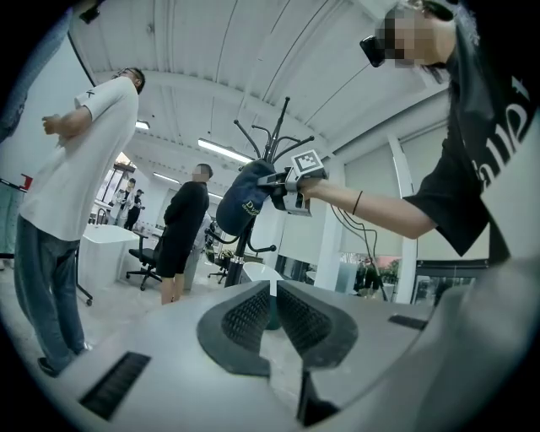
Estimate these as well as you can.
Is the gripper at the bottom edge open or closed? Open
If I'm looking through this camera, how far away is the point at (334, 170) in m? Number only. 1.95
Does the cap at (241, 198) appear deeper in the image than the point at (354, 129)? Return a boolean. False
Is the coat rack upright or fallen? Upright
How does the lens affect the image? It gives a curved fisheye view with dark corners.
